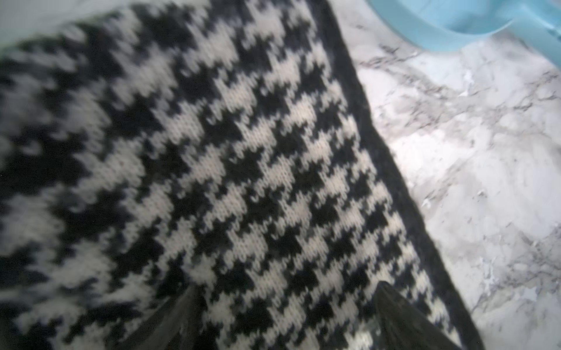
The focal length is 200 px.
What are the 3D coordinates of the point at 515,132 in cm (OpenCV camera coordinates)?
(21.7, -4.0, 18.3)

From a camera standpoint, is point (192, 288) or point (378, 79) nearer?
point (192, 288)

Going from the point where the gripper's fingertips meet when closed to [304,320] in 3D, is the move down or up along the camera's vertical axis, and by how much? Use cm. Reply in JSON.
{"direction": "down", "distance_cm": 2.5}

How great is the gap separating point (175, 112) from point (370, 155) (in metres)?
0.117

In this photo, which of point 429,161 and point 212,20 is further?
point 429,161

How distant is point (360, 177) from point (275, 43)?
0.091 metres

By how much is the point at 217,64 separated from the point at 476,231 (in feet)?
0.734

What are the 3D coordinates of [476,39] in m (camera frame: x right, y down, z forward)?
(0.139, -0.094, 0.141)

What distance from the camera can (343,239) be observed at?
4.80 inches

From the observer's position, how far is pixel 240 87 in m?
0.101

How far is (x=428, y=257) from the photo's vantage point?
14.4 cm

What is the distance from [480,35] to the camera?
138 mm

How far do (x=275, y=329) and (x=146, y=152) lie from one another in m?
0.108

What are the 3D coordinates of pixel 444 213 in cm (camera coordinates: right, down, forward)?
(12.5, 2.5, 15.2)

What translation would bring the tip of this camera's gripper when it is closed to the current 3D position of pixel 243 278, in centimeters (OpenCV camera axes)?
(-2.1, -0.1, 0.8)

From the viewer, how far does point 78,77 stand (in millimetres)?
86

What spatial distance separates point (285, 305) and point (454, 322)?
14.0 centimetres

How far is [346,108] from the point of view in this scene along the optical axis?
12.5 cm

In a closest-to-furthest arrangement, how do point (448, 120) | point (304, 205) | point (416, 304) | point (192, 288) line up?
1. point (192, 288)
2. point (304, 205)
3. point (416, 304)
4. point (448, 120)

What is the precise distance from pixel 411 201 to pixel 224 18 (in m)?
0.158

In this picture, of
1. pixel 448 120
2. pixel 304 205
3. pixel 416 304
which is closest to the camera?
pixel 304 205

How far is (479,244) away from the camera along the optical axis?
0.162m

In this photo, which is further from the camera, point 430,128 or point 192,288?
point 430,128

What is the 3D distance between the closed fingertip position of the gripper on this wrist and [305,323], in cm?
3.4

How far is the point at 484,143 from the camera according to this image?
0.557 feet

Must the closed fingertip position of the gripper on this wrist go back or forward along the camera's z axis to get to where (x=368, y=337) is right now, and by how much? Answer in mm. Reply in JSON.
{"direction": "forward", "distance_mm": 27}

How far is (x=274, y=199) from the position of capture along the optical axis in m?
0.109
